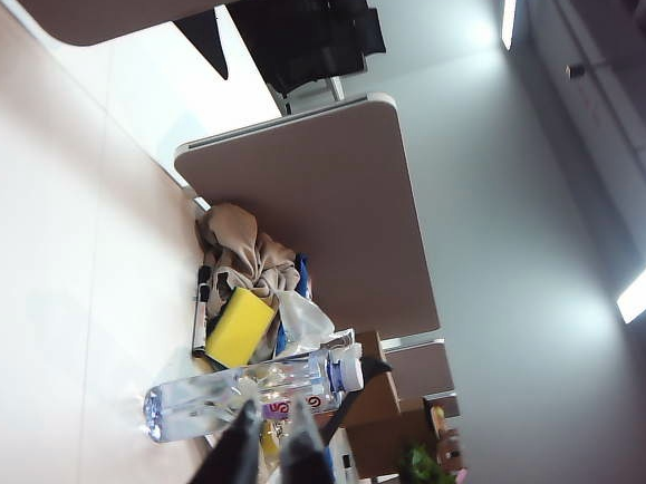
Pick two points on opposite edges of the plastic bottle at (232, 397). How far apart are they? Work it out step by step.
True span ≈ 23.6 cm
Opposite edges: (145, 414), (360, 373)
Apparent span = √((360 − 145)² + (414 − 373)²) = 219 px
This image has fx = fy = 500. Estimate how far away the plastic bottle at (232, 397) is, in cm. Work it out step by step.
Depth = focal length × true span ÷ apparent span = 500 × 23.6 ÷ 219 = 53.9 cm
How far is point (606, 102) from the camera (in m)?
4.371
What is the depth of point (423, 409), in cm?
152.5
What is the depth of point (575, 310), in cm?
453.0
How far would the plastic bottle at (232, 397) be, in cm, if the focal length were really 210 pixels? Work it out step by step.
Depth = focal length × true span ÷ apparent span = 210 × 23.6 ÷ 219 = 22.6 cm
